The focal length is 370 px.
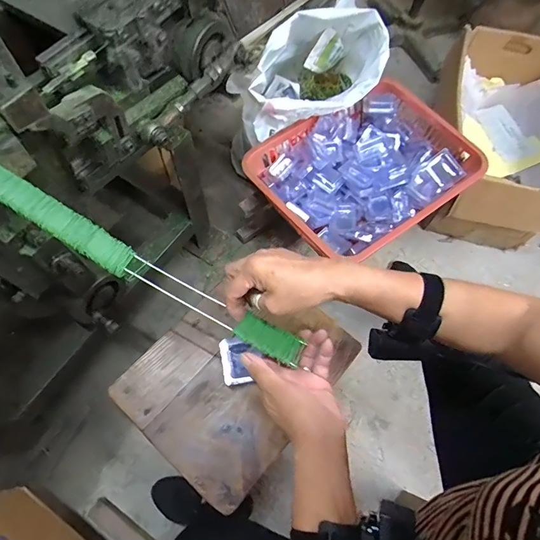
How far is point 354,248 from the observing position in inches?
36.58

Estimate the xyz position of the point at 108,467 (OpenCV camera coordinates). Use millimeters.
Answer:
(-391, 479, 908)

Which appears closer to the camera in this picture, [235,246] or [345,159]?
[345,159]

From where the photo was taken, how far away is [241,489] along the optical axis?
1.672ft

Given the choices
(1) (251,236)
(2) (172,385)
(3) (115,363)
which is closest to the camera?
(2) (172,385)

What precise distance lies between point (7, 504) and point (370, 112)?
3.725 feet

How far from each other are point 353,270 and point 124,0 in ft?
1.594

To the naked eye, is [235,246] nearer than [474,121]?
Yes

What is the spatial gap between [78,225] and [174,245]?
718mm

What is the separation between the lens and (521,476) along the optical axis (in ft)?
0.949

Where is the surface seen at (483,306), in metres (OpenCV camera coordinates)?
(0.211, 0.036, 0.369)

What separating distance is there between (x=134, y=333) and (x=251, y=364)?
29.87 inches

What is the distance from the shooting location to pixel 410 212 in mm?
963

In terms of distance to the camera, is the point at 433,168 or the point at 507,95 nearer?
the point at 433,168

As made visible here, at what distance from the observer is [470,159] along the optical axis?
930 mm

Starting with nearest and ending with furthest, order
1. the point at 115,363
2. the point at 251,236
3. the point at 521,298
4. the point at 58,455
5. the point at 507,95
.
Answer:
the point at 521,298, the point at 58,455, the point at 115,363, the point at 251,236, the point at 507,95

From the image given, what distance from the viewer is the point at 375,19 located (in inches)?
36.41

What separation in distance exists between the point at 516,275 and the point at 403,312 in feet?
3.696

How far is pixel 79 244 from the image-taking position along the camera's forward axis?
430mm

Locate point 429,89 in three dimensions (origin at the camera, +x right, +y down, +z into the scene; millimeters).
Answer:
(742, -837, 1736)

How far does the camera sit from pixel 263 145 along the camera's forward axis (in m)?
0.925

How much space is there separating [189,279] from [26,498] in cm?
65.5

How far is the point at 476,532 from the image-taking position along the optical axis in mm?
281
